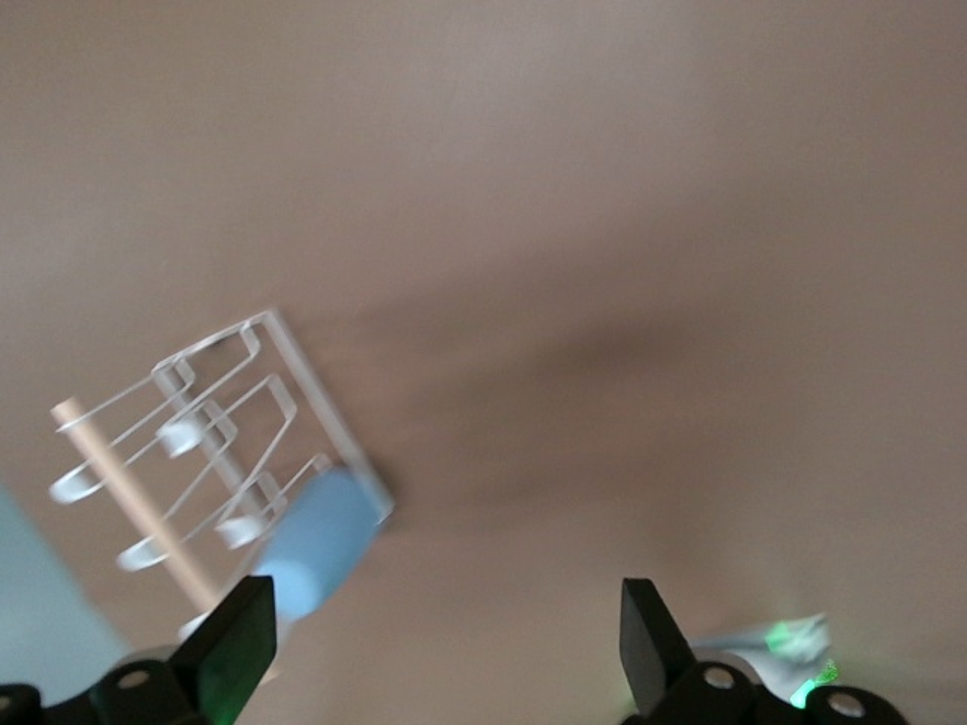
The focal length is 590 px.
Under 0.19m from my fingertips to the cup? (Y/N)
N.
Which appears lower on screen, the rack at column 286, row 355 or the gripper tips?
The gripper tips.
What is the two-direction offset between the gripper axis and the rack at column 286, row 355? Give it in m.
Left 0.172m and up 0.042m.
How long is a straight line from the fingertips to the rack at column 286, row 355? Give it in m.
About 0.407m.
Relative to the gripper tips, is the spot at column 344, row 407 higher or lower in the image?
Higher.
